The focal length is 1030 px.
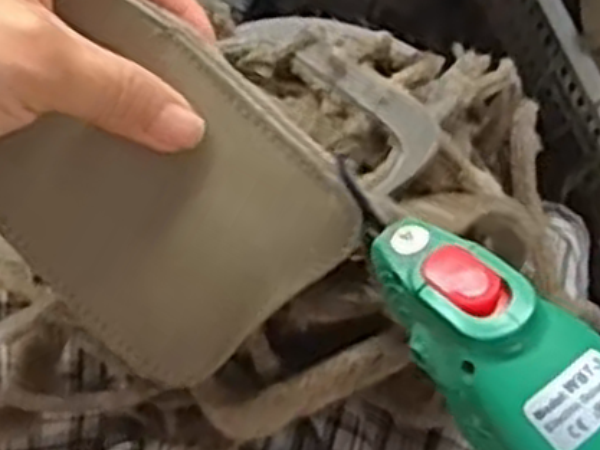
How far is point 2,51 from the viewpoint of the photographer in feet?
0.827

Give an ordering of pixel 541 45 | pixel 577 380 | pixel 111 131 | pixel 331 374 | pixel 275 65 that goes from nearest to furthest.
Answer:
pixel 577 380, pixel 111 131, pixel 331 374, pixel 275 65, pixel 541 45

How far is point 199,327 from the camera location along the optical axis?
0.317 meters

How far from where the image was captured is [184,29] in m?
0.296

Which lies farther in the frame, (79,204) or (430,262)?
(79,204)

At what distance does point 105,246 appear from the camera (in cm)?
31.1

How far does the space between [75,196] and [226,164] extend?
4.7 centimetres

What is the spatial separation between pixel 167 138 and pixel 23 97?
48 millimetres

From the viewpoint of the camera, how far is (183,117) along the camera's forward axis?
0.965 ft

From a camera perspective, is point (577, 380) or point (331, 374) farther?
point (331, 374)

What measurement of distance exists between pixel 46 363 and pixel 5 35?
18.0cm

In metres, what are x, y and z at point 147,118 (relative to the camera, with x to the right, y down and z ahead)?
(-0.043, -0.030, 0.290)

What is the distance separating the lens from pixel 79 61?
267mm

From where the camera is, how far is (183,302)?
1.033 feet

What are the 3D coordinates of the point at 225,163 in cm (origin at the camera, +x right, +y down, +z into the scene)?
(-2.2, -1.8, 30.1)

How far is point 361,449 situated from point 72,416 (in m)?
0.118

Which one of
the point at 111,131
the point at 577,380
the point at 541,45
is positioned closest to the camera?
the point at 577,380

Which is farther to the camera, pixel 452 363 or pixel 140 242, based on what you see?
pixel 140 242

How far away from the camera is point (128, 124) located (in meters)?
0.292

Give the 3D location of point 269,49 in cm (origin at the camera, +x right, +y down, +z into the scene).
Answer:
(-1.2, -6.7, 39.4)

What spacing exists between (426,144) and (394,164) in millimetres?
13

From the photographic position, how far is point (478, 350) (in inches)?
10.35

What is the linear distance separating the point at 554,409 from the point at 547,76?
0.658 meters
